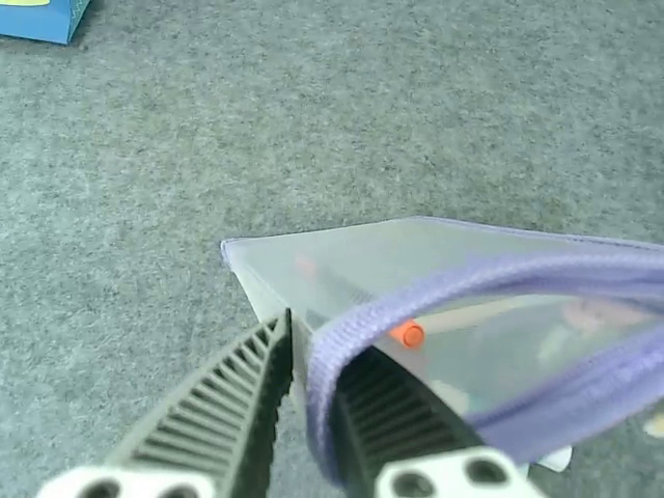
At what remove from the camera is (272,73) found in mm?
348

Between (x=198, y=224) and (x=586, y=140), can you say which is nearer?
(x=198, y=224)

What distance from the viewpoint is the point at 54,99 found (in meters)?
0.333

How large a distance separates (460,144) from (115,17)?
0.909 ft

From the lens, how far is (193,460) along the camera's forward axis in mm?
83

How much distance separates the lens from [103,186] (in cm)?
31.4

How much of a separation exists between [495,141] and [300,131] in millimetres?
140

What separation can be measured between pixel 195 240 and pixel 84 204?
7.8 cm

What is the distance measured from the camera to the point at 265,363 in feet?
0.361

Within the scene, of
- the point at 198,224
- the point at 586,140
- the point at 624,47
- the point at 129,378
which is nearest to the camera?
the point at 129,378

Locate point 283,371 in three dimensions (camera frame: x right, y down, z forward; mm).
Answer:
(-12, 31, 119)

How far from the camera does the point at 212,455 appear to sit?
0.083 meters

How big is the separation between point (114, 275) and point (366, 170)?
0.178 meters

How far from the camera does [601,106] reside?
350 millimetres

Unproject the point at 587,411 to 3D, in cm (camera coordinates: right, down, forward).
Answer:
(7.5, 4.8, 13.8)

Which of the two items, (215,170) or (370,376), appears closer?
(370,376)

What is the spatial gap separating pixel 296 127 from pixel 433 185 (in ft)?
0.345

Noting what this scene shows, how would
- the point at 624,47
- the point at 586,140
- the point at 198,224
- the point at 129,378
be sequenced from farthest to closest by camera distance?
1. the point at 624,47
2. the point at 586,140
3. the point at 198,224
4. the point at 129,378

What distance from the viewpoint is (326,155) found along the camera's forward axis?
12.93 inches

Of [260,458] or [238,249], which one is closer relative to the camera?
[260,458]

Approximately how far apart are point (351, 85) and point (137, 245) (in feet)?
0.619

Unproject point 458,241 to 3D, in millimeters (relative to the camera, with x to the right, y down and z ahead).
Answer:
(80, -5, 293)

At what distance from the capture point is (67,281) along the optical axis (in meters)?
0.293
